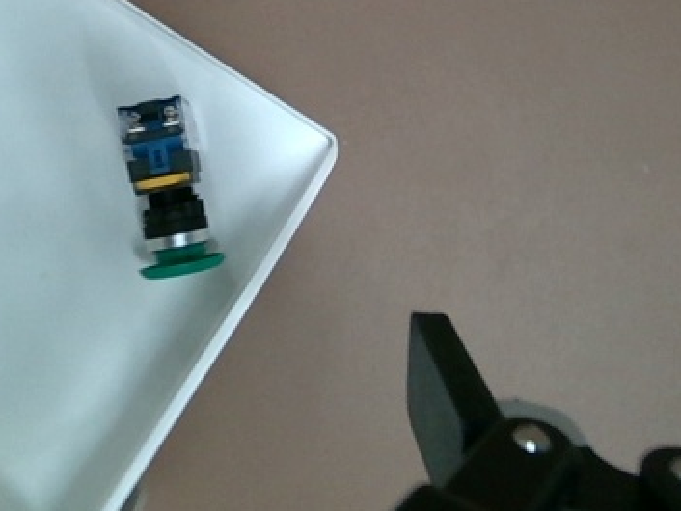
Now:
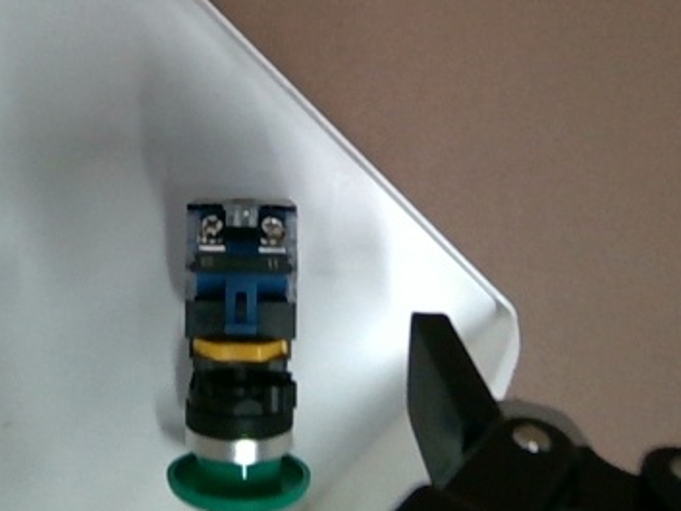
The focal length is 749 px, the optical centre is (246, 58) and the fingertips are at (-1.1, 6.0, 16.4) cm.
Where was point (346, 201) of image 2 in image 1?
[220, 92]
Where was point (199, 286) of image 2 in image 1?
[133, 151]
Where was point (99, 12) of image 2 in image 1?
[49, 16]
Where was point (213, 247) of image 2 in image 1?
[136, 129]
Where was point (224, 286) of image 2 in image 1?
[147, 149]
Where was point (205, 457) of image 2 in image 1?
[158, 249]
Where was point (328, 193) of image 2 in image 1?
[209, 90]
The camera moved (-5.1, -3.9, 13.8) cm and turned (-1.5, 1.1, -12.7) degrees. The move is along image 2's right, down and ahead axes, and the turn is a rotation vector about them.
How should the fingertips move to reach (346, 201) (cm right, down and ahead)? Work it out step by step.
Match in image 1: (220, 92)
Lens distortion: small
Corrected for the turn = (220, 92) rotated by (1.5, -1.1, 12.7) degrees = (201, 64)
Parallax in x = 201 − 346 = -145 px
Pixels from centre = 201 − 246 = -45 px
Depth = (focal length × move right − pixels from centre × move ahead) / parallax = (749 × (-5.1) − (-45) × 13.8) / (-145) = (-3819.9 − (-621)) / (-145) = -3198.9 / (-145) = 22.1 cm
Right of the camera = (x − centre x) × depth / focal length = (346 − 246) × 22.1 / 749 = 3.0 cm
Down from the camera = (y − centre y) × depth / focal length = (201 − 58) × 22.1 / 749 = 4.2 cm
From the fingertips = (right, down, depth) − fingertips = (3.0, 4.2, 22.1) − (-1.1, 6.0, 16.4) = (4.1, -1.8, 5.7) cm
Between the fingers? no
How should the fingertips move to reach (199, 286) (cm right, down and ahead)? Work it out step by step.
Match in image 1: (133, 151)
Lens distortion: small
Corrected for the turn = (133, 151) rotated by (1.5, -1.1, 12.7) degrees = (103, 103)
Parallax in y = 103 − 286 = -183 px
Pixels from centre = 103 − 58 = 45 px
Depth = (focal length × move down − pixels from centre × move ahead) / parallax = (749 × (-3.9) − 45 × 13.8) / (-183) = (-2921.1 − 621) / (-183) = -3542.1 / (-183) = 19.4 cm
Right of the camera = (x − centre x) × depth / focal length = (199 − 246) × 19.4 / 749 = -1.2 cm
Down from the camera = (y − centre y) × depth / focal length = (286 − 58) × 19.4 / 749 = 5.9 cm
From the fingertips = (right, down, depth) − fingertips = (-1.2, 5.9, 19.4) − (-1.1, 6.0, 16.4) = (-0.1, -0.1, 3.0) cm
Between the fingers? no
